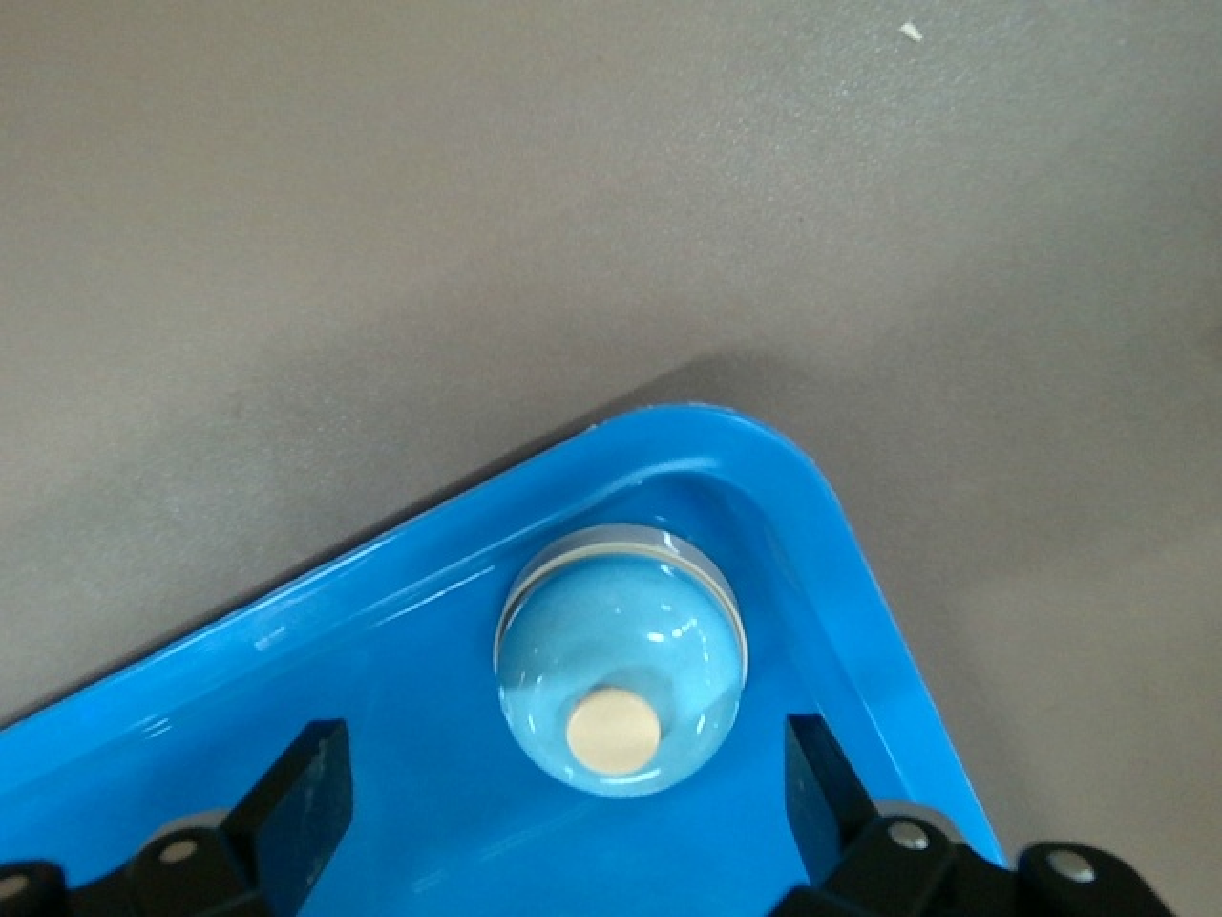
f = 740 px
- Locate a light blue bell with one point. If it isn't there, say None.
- (621, 656)
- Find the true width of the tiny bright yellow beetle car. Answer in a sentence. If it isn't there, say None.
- None
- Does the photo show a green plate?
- No
